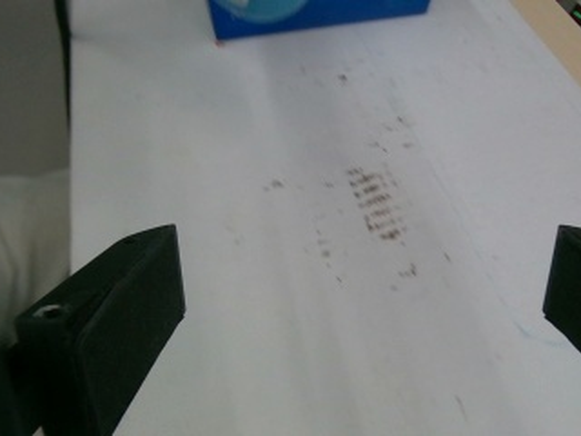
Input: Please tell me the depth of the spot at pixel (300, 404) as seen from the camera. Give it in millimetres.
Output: Estimated at 252 mm.
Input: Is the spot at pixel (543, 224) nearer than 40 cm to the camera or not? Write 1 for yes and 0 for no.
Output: 1
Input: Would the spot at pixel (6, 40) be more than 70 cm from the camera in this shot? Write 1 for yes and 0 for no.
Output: 1
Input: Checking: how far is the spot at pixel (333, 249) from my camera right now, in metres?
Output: Around 0.304 m.
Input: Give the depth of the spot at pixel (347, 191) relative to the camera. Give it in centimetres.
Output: The camera is 32.9 cm from the spot at pixel (347, 191).
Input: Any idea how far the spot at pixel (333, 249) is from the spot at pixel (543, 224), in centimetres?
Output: Roughly 17.9 cm in a straight line.
